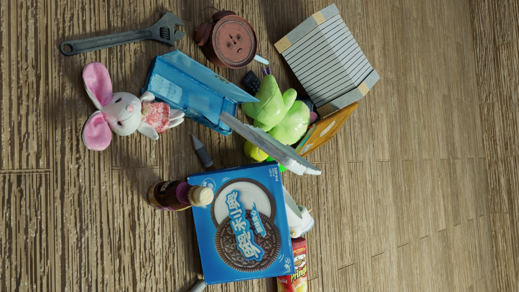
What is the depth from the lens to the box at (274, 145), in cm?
80.1
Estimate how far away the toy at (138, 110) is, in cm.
69.7
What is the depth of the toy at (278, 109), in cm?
93.6
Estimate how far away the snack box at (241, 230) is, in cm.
79.2
